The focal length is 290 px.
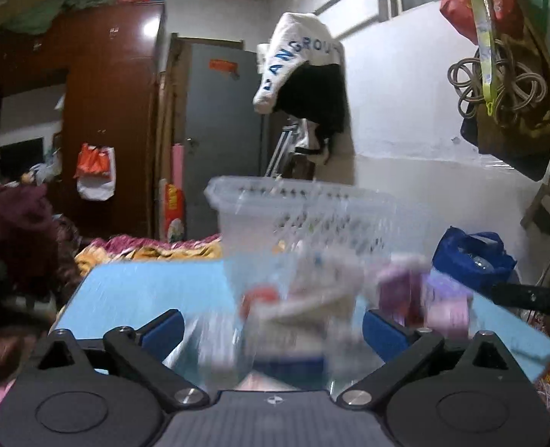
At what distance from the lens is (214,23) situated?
8.258ft

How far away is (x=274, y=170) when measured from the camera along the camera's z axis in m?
2.043

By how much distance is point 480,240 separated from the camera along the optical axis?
0.710 m

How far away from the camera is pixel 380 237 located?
0.307 metres

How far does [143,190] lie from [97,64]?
4.076ft

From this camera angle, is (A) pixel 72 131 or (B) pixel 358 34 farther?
(A) pixel 72 131

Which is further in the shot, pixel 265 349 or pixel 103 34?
pixel 103 34

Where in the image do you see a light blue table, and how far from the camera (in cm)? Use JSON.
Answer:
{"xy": [139, 290], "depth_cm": 32.7}

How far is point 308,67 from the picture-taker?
131.1 cm

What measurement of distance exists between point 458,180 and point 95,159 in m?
2.401

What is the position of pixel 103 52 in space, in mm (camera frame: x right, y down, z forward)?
(-1450, -1511, 1793)

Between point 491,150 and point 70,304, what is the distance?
82.9cm

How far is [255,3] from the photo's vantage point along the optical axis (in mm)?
2576

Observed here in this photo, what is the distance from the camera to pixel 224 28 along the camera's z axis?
2.560 m

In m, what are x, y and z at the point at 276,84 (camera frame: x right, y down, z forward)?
(0.006, -0.637, 1.192)

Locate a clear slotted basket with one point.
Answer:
(303, 213)

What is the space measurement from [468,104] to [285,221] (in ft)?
2.194

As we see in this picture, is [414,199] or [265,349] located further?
[414,199]

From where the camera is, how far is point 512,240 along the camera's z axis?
609 mm
